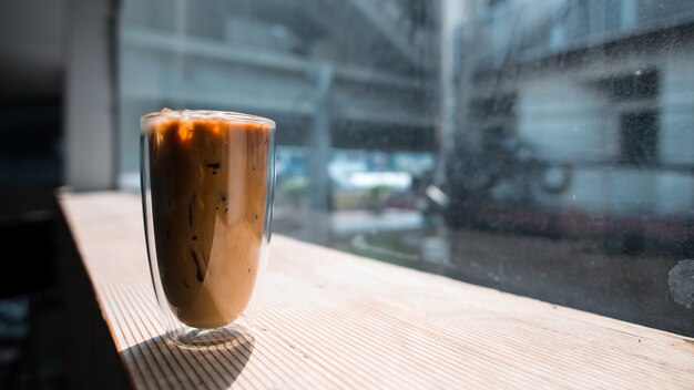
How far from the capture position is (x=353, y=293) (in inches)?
21.2

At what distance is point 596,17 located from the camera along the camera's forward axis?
1.73 feet

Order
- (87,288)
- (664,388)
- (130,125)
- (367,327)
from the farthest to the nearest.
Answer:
(130,125), (87,288), (367,327), (664,388)

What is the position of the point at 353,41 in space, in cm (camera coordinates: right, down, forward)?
(2, -42, 113)

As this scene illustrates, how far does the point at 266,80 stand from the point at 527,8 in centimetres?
105

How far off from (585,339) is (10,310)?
22.5 ft

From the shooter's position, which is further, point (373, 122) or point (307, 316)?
point (373, 122)

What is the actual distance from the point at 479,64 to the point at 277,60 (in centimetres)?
92

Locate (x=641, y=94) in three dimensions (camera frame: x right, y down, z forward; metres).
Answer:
(0.34, -0.12, 0.48)

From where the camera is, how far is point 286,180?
1.48m

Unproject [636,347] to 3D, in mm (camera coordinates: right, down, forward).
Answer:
(264, 139, 379)

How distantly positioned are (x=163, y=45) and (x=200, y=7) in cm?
69

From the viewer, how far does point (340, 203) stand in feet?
4.12

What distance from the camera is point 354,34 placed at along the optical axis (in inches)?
44.1

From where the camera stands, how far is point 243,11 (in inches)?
63.0

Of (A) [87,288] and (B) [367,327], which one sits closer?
(B) [367,327]

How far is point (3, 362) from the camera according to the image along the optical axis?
4117 mm

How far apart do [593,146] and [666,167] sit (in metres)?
0.09

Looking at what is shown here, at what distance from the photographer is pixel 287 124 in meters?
1.37

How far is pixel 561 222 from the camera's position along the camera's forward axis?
0.59 metres

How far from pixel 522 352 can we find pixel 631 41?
1.27 ft

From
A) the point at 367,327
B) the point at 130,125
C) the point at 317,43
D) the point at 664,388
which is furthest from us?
the point at 130,125

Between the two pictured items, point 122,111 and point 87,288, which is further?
point 122,111
